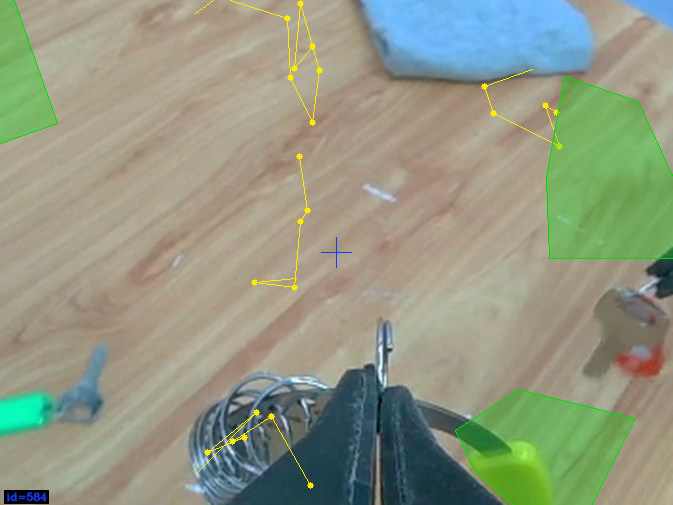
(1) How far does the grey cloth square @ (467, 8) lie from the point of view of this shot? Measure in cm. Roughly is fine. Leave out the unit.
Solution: 67
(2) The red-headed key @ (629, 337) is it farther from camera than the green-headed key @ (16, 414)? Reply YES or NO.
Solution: NO
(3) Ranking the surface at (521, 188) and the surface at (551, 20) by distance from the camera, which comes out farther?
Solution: surface at (551, 20)
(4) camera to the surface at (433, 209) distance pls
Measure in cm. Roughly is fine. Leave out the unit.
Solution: 56
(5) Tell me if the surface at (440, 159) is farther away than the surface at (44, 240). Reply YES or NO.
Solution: YES
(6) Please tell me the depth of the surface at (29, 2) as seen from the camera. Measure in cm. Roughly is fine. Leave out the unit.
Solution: 65
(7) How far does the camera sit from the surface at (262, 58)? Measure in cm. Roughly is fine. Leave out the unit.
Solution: 64
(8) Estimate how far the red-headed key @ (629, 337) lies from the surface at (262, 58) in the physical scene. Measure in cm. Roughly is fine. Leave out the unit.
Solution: 46
